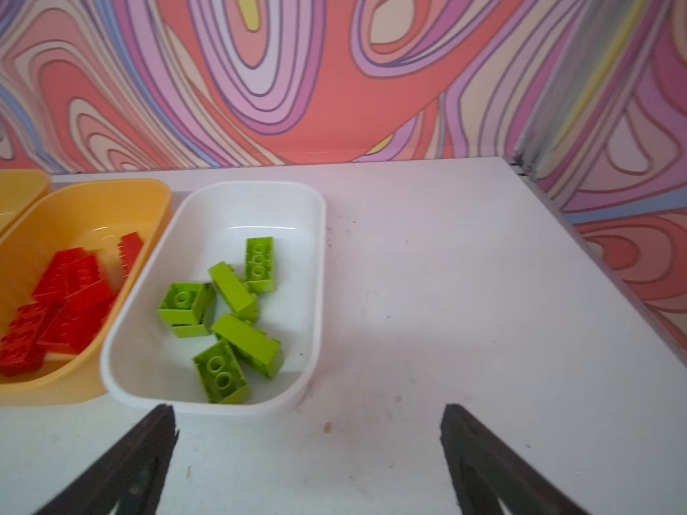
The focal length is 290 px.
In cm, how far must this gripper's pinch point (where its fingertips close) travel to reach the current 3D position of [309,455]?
15.8

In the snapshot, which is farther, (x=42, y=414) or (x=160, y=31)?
(x=160, y=31)

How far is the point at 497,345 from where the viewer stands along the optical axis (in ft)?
0.970

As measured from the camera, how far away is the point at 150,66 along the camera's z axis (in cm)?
40.0

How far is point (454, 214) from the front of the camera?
42.4 centimetres

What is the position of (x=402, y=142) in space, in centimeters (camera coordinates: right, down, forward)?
(9.7, -18.9, 52.4)

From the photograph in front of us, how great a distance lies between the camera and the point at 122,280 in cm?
30.4

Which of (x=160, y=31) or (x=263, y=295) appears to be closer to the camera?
(x=263, y=295)

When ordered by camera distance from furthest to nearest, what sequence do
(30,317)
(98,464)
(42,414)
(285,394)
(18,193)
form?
(18,193) > (30,317) > (42,414) > (285,394) > (98,464)

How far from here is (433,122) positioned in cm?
50.6

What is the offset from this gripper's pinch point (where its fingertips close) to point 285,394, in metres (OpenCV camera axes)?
(-0.025, 0.033, 0.091)

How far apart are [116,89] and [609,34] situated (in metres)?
0.698

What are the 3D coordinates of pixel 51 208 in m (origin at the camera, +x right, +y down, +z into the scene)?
(-0.355, -0.056, 0.304)

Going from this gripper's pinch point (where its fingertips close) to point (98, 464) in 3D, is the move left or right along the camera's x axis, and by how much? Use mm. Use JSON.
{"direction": "left", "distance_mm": 43}

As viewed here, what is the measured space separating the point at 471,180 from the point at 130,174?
57.4cm

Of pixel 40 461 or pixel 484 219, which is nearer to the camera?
pixel 40 461

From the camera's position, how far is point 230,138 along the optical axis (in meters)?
0.482

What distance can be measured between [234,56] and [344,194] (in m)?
0.251

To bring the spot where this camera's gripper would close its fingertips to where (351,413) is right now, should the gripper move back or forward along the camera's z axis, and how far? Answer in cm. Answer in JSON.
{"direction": "forward", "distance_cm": 15.0}

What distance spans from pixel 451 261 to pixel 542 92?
327mm

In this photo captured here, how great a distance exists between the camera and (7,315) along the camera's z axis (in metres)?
0.249

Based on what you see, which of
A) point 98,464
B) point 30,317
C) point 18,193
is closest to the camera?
point 98,464

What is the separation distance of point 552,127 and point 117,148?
0.736m

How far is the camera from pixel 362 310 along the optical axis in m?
0.309

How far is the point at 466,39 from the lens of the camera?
1.424 ft

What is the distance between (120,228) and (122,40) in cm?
25.8

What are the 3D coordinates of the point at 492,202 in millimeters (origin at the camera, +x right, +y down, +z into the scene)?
(206, -73, 445)
